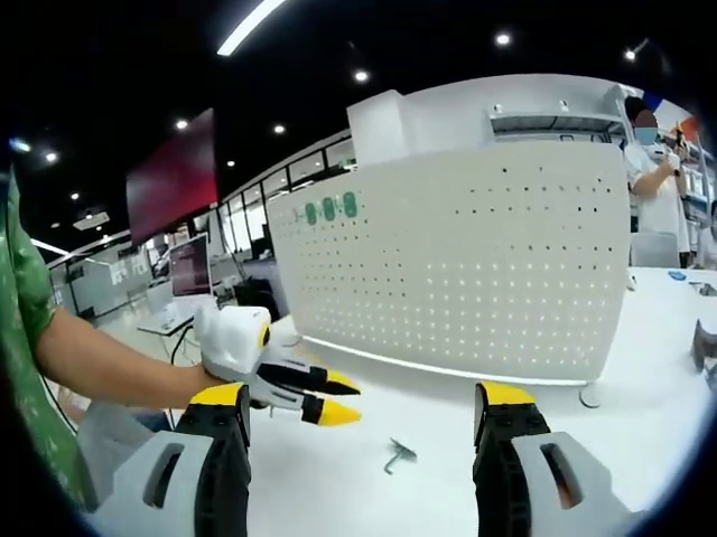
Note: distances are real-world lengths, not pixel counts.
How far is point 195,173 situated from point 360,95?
10.353 feet

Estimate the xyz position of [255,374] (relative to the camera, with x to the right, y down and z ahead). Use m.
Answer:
(-0.113, 0.103, 0.218)

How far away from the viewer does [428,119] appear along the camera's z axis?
2303mm

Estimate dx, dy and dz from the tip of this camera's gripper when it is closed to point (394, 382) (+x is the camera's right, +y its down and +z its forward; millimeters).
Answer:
(48, 136, 271)

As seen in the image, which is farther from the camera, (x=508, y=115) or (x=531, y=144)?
(x=508, y=115)

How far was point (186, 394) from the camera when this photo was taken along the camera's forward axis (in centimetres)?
19.3

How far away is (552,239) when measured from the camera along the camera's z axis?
0.232 meters

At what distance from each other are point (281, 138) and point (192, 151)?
12.995ft

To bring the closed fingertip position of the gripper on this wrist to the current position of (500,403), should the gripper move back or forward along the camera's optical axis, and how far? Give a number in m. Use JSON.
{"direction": "back", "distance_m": 0.051}

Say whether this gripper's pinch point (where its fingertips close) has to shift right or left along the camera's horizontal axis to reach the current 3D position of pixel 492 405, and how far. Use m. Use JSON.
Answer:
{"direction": "right", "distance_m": 0.042}

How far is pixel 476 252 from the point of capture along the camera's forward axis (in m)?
0.303

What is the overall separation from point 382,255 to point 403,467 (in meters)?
0.325

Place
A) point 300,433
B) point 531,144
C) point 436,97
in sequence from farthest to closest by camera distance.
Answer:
point 436,97 → point 300,433 → point 531,144

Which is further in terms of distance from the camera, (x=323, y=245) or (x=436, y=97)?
(x=436, y=97)

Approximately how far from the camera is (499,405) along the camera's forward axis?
0.247 feet

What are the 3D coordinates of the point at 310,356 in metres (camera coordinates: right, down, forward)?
(-0.121, 0.187, 0.528)

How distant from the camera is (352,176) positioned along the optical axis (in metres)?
0.377

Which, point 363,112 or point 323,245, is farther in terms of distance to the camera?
point 363,112

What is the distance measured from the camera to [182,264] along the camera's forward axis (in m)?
0.779

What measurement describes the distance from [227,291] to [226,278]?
0.313m

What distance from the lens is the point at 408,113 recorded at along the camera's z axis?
7.814 ft

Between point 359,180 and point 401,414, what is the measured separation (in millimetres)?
384

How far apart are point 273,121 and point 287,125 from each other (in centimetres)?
30.3

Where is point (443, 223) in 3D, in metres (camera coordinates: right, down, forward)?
(0.115, -0.077, 0.319)

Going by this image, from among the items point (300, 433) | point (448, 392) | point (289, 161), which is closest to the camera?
point (300, 433)

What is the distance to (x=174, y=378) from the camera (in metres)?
0.190

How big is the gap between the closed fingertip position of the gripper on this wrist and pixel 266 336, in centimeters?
13.9
